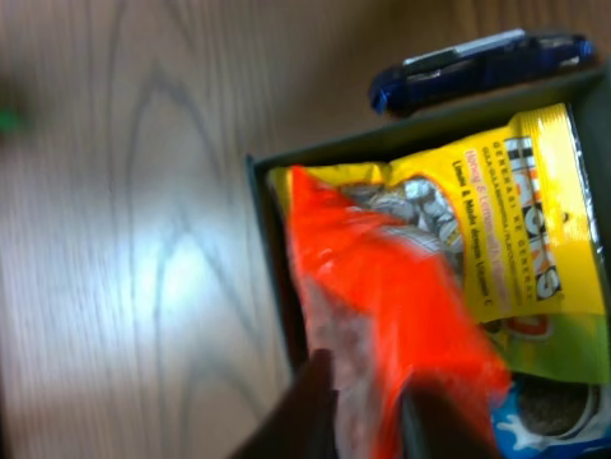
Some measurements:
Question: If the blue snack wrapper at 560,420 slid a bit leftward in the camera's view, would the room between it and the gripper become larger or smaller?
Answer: smaller

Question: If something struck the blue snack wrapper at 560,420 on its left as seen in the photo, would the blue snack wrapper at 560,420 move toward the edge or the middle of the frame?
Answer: the edge

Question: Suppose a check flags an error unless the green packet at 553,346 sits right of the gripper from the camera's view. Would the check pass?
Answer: yes

